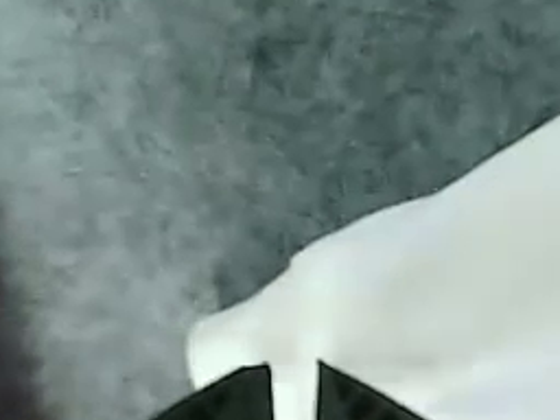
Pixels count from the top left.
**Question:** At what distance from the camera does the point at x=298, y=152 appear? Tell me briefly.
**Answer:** Its depth is about 14.6 cm.

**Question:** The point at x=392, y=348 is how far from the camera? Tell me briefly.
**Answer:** 14.1 cm.

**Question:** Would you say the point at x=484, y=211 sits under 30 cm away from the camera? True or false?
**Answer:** True.

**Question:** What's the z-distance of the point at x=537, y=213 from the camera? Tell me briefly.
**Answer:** About 14.1 cm from the camera.

